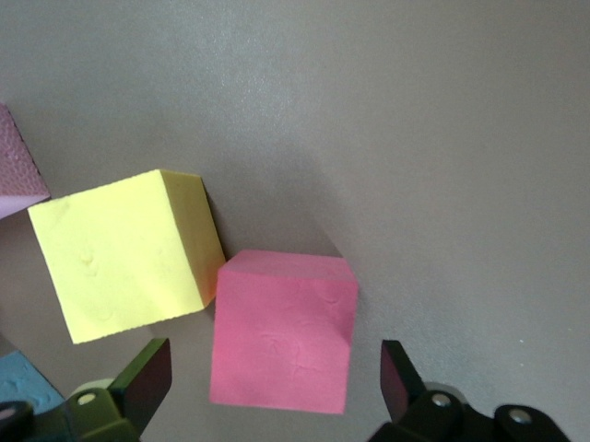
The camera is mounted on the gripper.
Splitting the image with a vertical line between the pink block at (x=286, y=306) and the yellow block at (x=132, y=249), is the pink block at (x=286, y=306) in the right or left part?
Right.
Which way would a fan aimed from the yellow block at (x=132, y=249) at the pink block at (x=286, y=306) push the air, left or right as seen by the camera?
Right.
